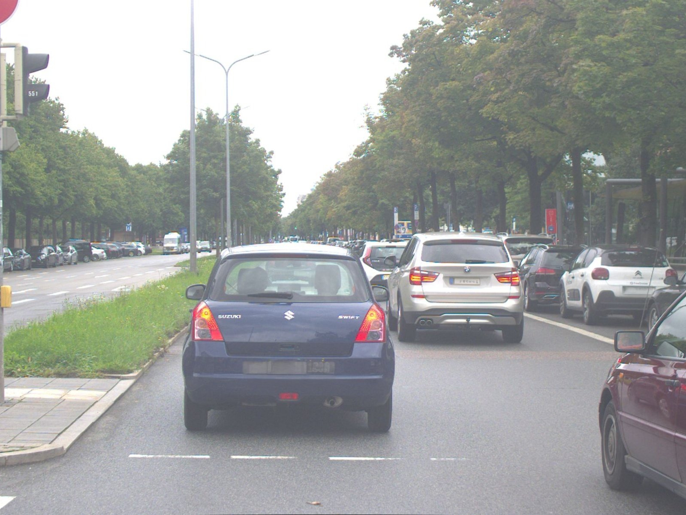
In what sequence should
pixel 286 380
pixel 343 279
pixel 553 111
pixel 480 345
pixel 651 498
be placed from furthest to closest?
pixel 553 111, pixel 480 345, pixel 343 279, pixel 286 380, pixel 651 498

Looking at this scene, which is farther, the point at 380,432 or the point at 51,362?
the point at 51,362

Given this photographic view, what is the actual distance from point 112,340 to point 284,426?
6.17m

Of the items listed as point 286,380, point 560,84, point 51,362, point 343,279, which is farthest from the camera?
point 560,84

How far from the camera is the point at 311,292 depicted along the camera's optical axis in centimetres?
1100

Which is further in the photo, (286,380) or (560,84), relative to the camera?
(560,84)

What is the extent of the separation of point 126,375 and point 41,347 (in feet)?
3.98

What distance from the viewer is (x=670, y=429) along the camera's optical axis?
308 inches

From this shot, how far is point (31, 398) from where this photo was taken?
528 inches

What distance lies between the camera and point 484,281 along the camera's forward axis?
68.8 feet

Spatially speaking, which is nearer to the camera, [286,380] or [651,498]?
[651,498]

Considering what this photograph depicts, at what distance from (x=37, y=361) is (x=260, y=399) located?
217 inches

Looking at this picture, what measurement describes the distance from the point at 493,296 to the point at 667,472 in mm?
12861

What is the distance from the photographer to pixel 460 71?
48867 millimetres

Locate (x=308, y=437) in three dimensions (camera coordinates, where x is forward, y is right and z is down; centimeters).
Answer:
(1130, -27, 137)

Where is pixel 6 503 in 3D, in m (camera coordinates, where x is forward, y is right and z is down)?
(8.54, -1.97, 1.42)

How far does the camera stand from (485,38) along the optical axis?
4636cm

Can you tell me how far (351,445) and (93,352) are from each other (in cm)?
528

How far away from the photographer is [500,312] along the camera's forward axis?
68.2 ft

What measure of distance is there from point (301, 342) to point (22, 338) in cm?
692

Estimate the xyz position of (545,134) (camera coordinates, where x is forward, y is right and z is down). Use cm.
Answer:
(4314, 592, -356)

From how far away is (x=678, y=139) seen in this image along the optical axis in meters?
29.1

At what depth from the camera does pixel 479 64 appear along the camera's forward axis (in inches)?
1635
